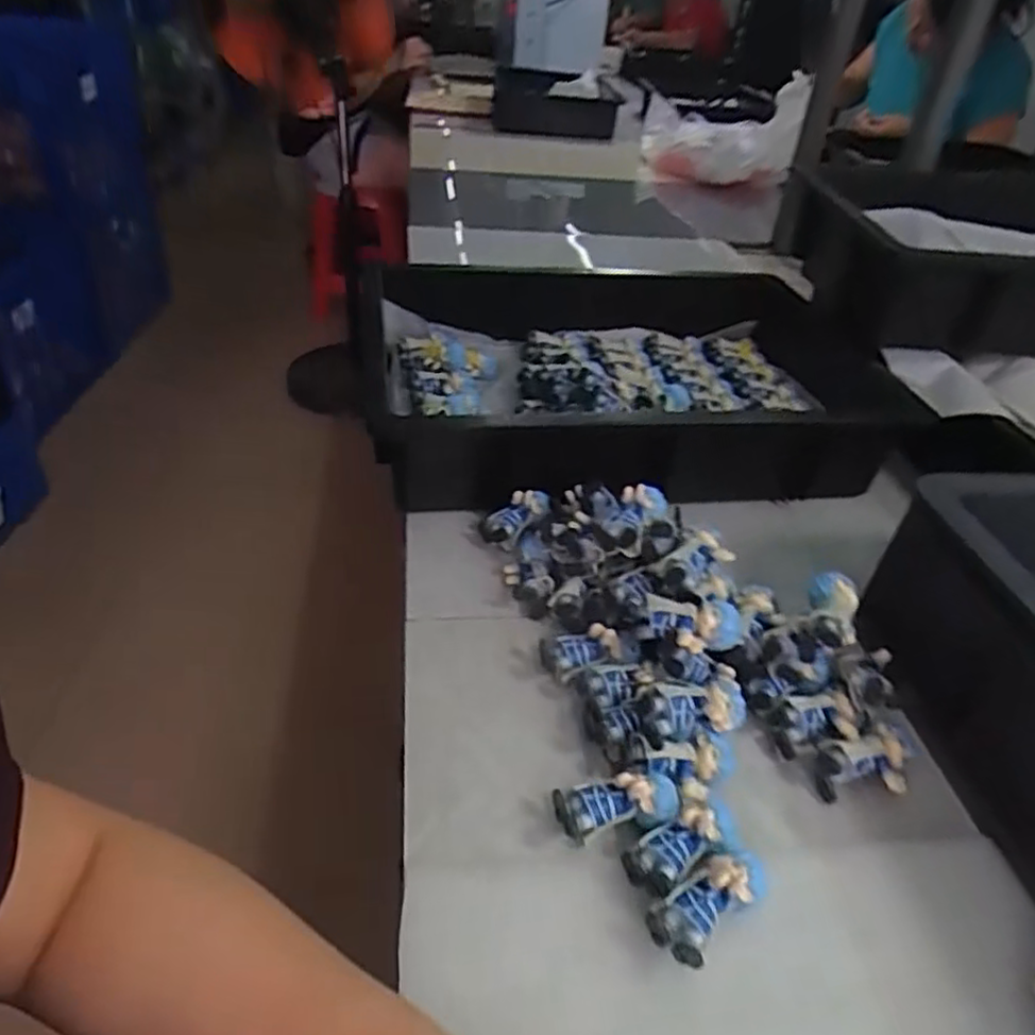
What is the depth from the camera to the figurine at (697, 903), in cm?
33.4
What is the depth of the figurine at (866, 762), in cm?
40.3
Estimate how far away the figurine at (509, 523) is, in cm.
54.8
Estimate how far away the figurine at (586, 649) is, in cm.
44.6
